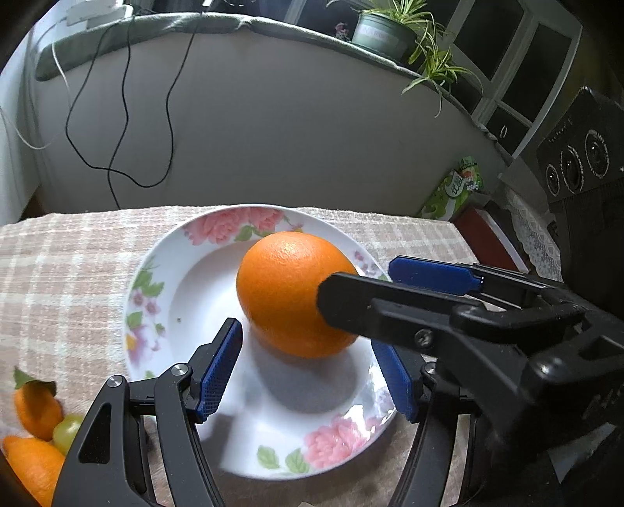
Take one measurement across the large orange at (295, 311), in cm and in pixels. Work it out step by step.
Real size ≈ 6.0 cm
Edges: (295, 354), (296, 232)
Size in the image = √((296 - 295)² + (354 - 232)²) = 122 px
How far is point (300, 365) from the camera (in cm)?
14.2
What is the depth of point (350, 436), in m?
0.100
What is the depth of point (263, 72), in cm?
32.3
